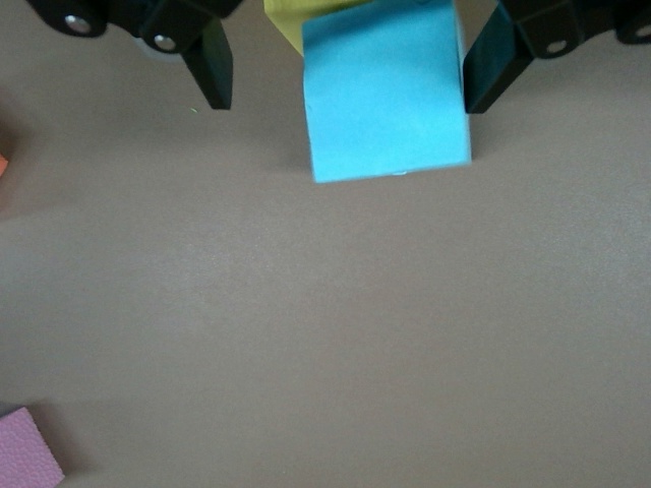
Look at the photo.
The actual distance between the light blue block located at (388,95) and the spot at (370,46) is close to 1.8 centimeters.
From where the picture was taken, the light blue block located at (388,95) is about 14.3 centimeters away.
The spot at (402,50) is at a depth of 14.0 centimeters.
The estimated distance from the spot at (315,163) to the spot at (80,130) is 17.0 centimeters.
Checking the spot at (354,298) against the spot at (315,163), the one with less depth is the spot at (315,163).
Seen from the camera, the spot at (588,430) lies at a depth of 20.8 centimeters.
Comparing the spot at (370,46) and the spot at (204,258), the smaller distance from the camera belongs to the spot at (370,46).
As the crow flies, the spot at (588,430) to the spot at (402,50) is 21.5 centimeters.
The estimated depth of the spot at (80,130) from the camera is 23.7 centimeters.
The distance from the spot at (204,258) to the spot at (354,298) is 9.1 centimeters.
